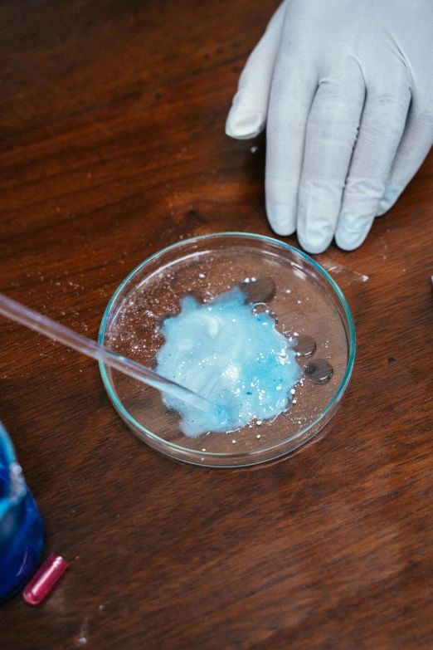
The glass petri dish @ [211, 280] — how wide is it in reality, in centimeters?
10 centimeters
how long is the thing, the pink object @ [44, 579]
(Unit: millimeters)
18 millimeters
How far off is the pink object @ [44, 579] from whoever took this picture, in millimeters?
306 millimeters
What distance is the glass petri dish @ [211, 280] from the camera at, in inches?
15 inches
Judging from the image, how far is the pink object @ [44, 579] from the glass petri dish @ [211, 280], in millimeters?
138 millimeters
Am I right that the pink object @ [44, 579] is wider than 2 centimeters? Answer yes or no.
no
